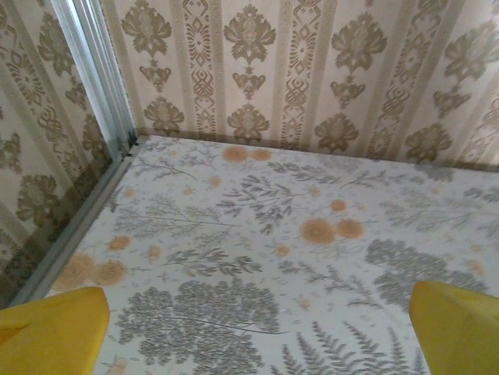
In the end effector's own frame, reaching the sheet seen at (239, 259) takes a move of 1.7 centimeters left, 15.1 centimeters down and 20.5 centimeters forward.
